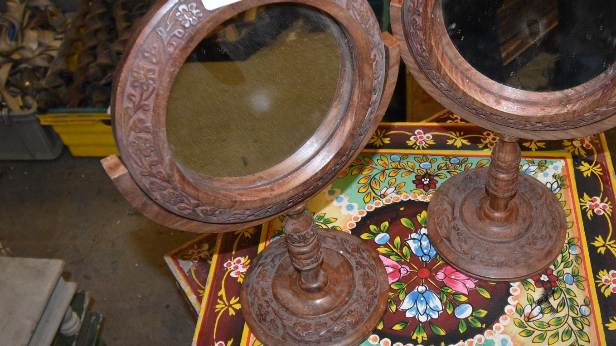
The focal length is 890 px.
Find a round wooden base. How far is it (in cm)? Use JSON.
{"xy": [315, 309], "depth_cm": 96.9}
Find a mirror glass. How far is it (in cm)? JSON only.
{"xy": [534, 16], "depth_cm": 86.0}
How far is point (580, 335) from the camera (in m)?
0.973
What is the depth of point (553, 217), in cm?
106.2
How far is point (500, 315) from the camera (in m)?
0.992
